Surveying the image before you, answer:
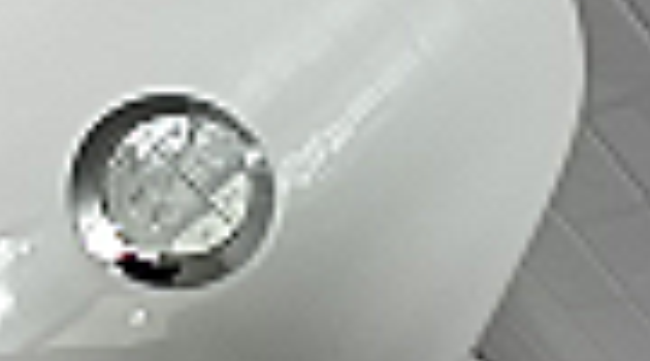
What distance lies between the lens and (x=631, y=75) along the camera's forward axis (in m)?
0.36

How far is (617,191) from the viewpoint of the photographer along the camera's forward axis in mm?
418

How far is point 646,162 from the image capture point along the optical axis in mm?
388

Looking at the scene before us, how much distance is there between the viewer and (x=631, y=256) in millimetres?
446

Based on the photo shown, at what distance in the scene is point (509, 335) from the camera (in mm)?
633

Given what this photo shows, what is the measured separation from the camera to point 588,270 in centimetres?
48.8

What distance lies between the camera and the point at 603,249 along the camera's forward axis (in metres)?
0.46

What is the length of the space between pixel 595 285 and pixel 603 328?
5.4 cm

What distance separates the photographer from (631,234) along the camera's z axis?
0.43 meters

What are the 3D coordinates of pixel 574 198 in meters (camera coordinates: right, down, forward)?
(0.177, 0.013, 0.449)

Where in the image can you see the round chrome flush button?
(169, 184)

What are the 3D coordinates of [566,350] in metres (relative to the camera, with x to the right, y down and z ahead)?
(0.223, 0.157, 0.580)

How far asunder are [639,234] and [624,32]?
0.502ft
